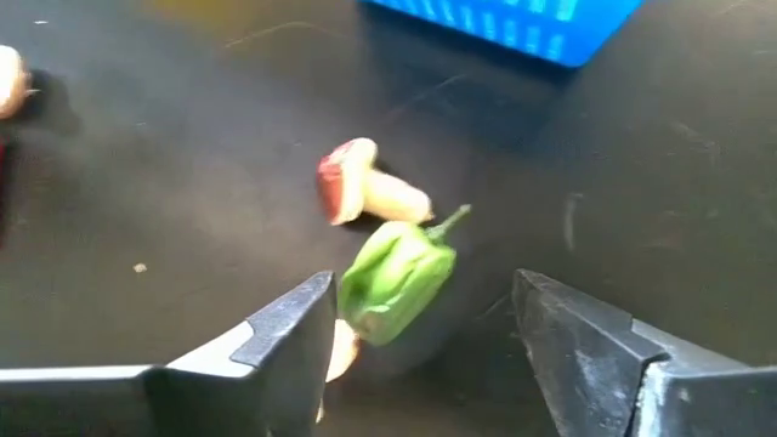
Please say if the green pepper located at (396, 279) is on the left or right of the tool. Tell me briefly.
Left, I think.
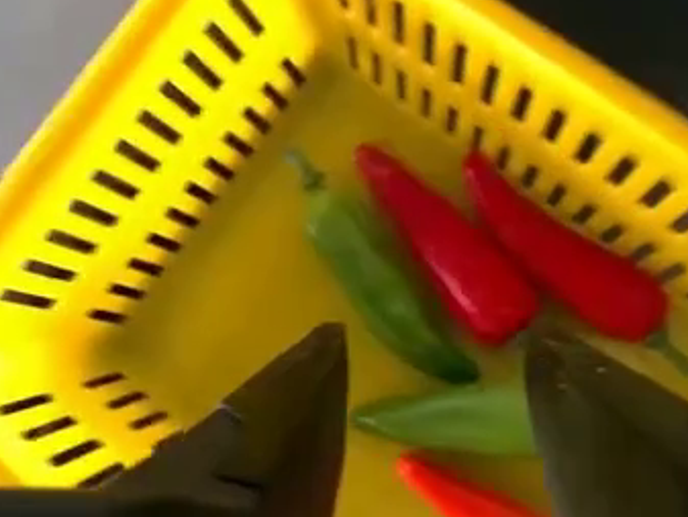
Please say if the yellow basket located at (115, 258) is on the left or right of the tool. Tell me briefly.
Left, I think.
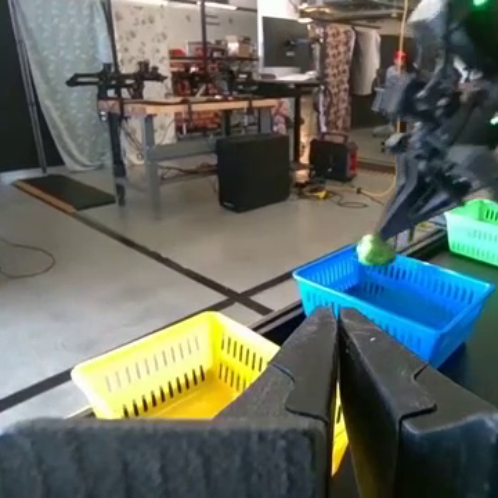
Please say if the blue basket located at (408, 299) is on the left or right of the tool. Tell me briefly.
Right, I think.
